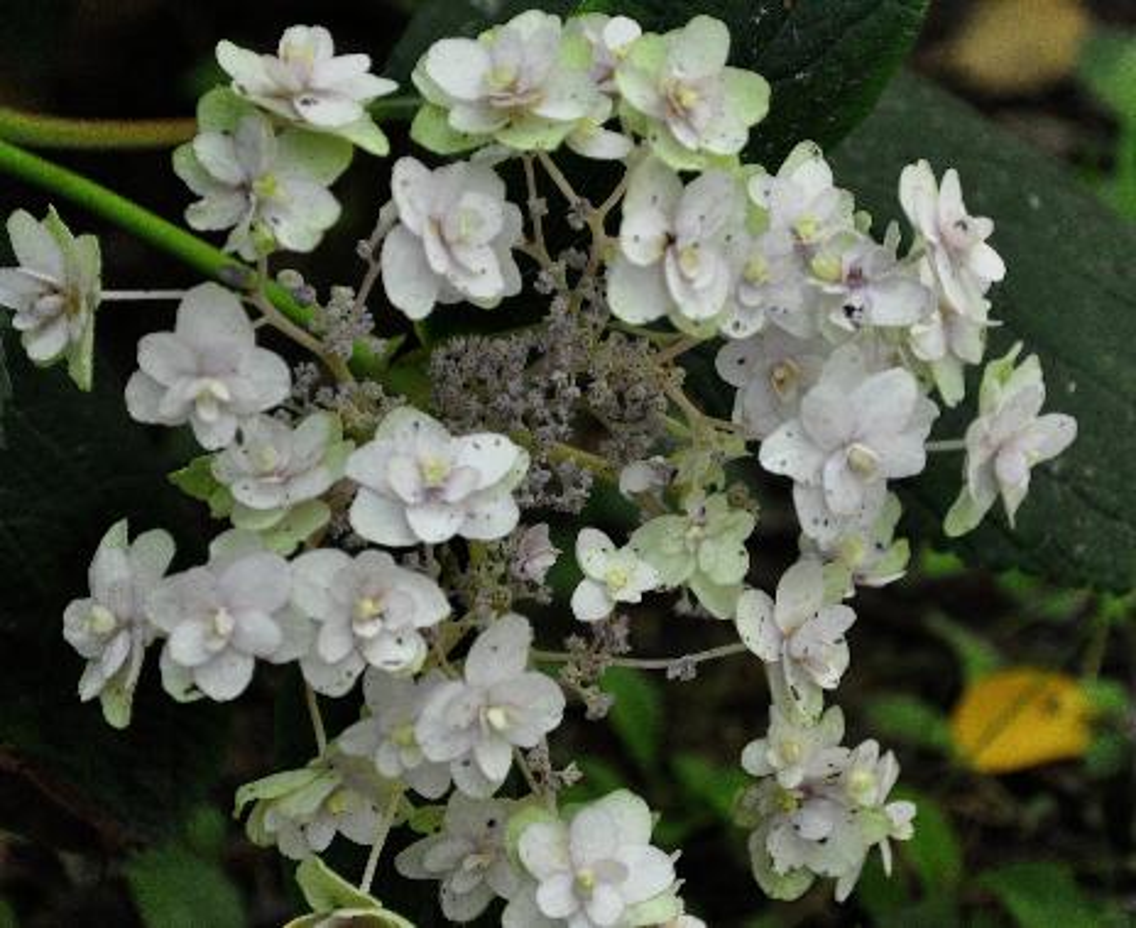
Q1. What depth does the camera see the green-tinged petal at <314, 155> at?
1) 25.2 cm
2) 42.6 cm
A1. 2)

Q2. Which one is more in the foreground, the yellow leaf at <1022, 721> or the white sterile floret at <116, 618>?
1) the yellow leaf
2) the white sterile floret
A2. 2)

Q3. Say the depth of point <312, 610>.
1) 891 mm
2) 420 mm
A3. 2)

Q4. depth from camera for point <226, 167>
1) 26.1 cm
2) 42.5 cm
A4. 2)

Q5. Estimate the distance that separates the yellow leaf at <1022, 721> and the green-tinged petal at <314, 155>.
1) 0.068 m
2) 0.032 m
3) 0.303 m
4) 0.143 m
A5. 3)

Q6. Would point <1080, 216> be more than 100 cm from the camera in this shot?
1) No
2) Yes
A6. 1)

